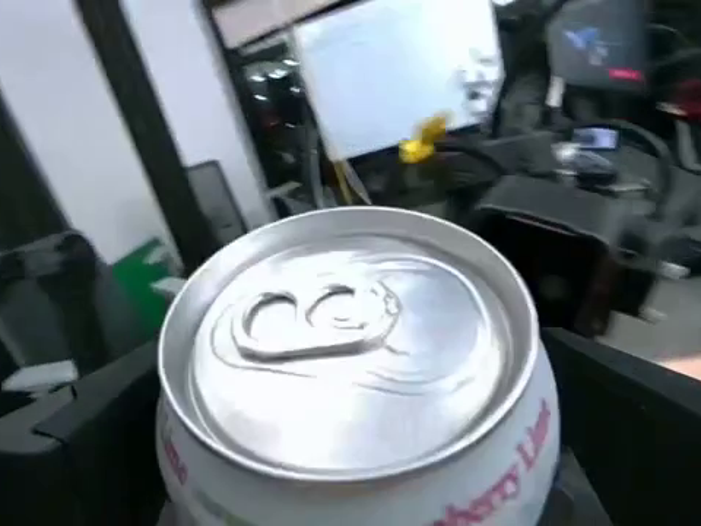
Range to point [83, 155]?
About 2.46 meters.
What's the distance to point [421, 41] from the camera position?
About 2.76 meters.
Tell me if point [53, 183] is nearer to the camera than 4 meters. Write 1 for yes and 0 for no.
1
Is point [378, 113] less than 5 meters away from where the picture was taken? Write 1 for yes and 0 for no.
1
